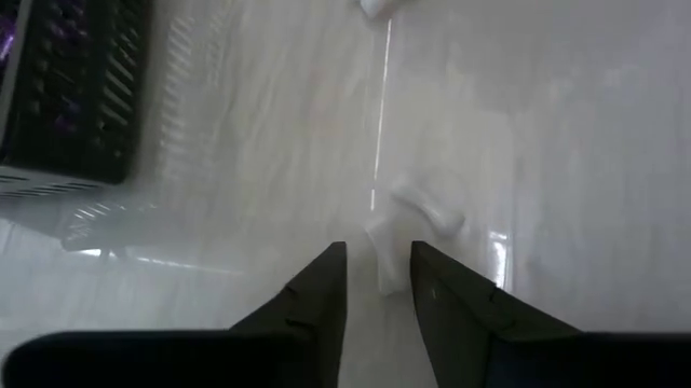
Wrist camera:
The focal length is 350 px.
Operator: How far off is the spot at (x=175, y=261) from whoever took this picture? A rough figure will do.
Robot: 12cm
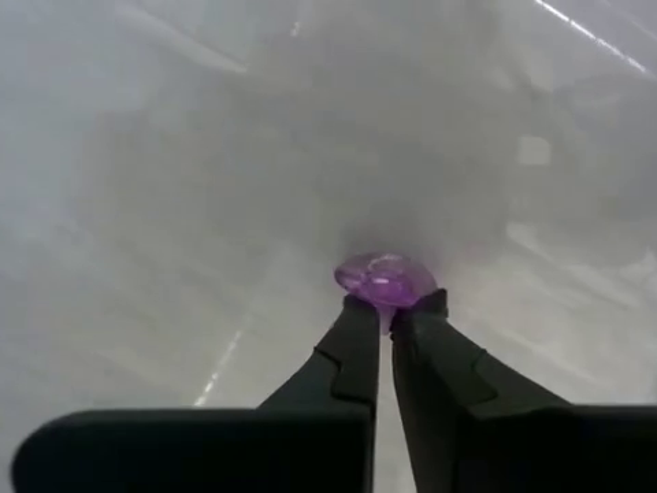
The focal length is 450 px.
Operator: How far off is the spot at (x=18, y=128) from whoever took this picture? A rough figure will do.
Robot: 11cm
